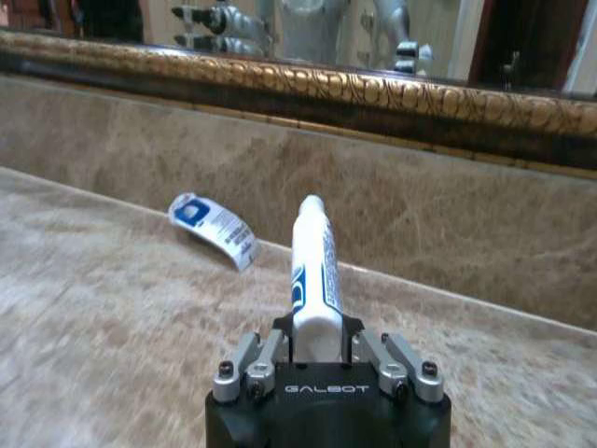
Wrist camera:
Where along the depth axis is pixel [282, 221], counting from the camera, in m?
Around 0.410 m
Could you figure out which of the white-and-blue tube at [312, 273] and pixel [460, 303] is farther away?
Pixel [460, 303]
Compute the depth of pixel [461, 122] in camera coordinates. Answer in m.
Around 0.308 m
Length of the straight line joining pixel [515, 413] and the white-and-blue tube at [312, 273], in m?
Around 0.196 m
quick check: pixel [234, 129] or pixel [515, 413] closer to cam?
Pixel [515, 413]
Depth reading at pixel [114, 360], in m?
Around 0.260 m
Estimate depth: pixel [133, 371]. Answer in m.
Around 0.254 m
